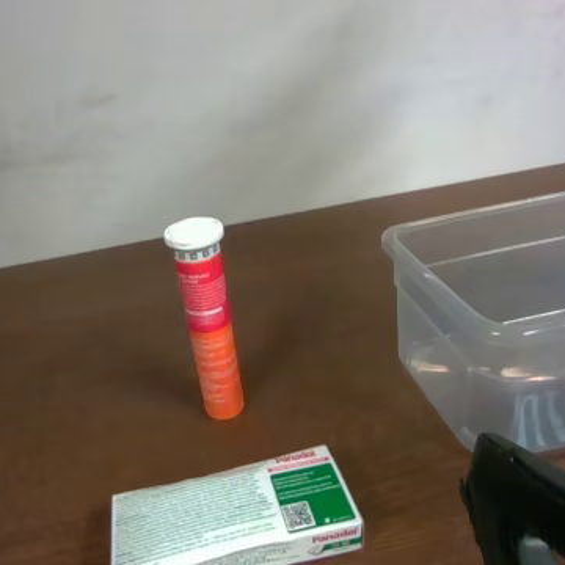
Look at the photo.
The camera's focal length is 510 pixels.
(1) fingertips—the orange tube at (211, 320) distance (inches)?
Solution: 8.4 inches
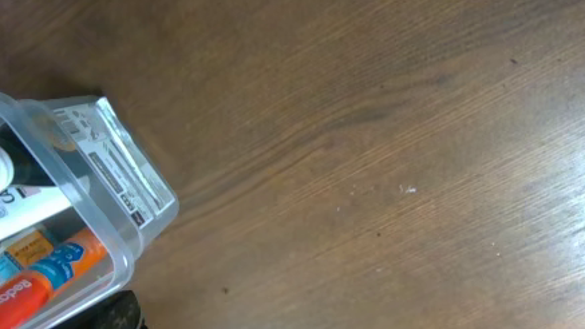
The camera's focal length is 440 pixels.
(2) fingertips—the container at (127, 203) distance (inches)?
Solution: 9.2 inches
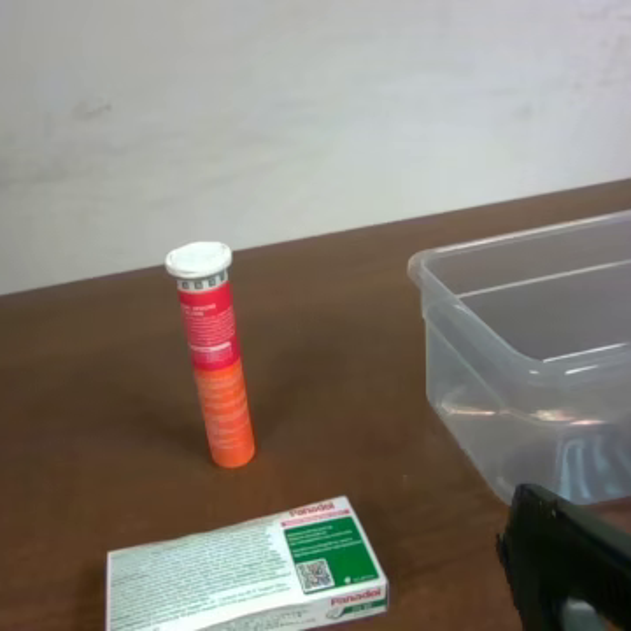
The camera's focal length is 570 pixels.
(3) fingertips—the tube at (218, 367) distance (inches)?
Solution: 8.5 inches
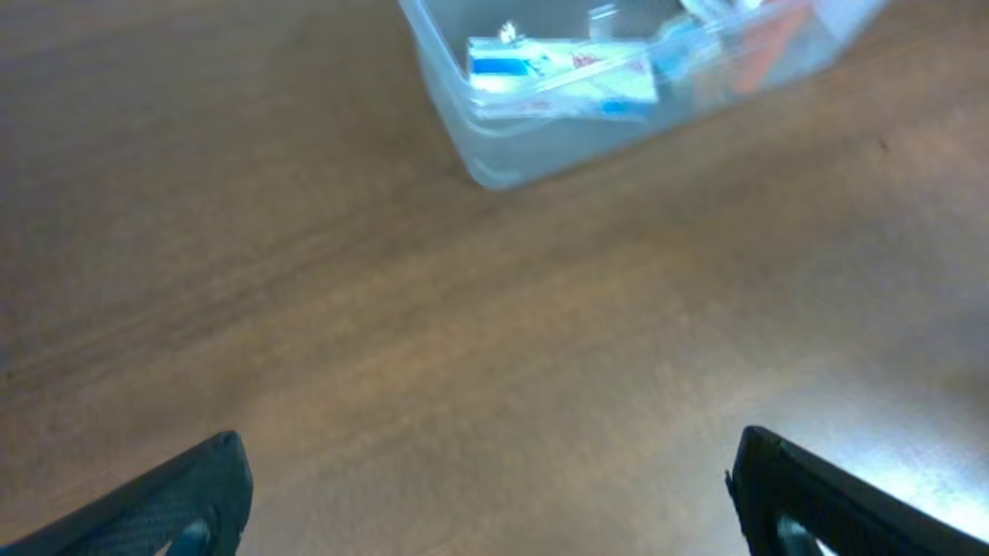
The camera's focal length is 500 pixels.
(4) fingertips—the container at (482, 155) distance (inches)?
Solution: 9.0 inches
